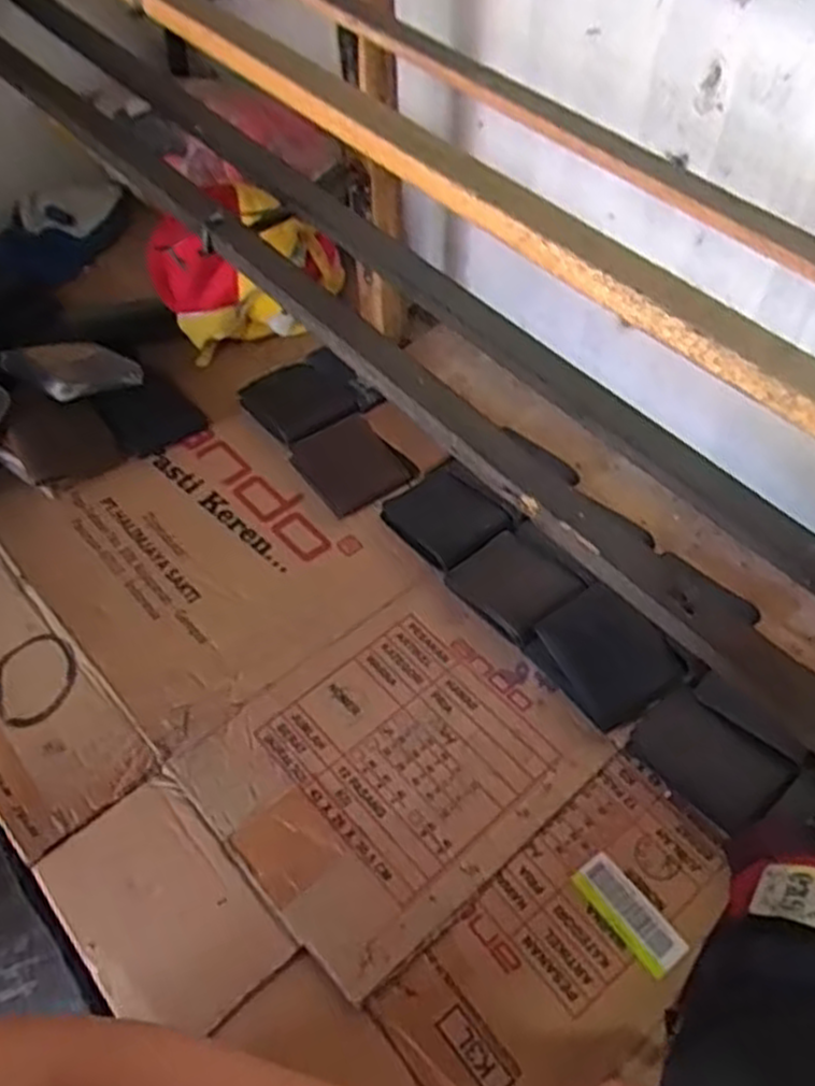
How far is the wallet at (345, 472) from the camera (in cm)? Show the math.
Opposite edges: (322, 429), (380, 499)
Physical span ≈ 10.0 cm
Span in the image = √((380 - 322)² + (499 - 429)²) = 91 px
Focal length ≈ 830 px
Depth = focal length · physical span / span in the image = 830 · 10.0 / 91 = 91.2 cm
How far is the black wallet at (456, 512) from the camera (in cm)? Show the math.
Opposite edges: (407, 543), (486, 489)
Physical span ≈ 10.0 cm
Span in the image = √((486 - 407)² + (543 - 489)²) = 96 px
Depth = focal length · physical span / span in the image = 830 · 10.0 / 96 = 86.5 cm
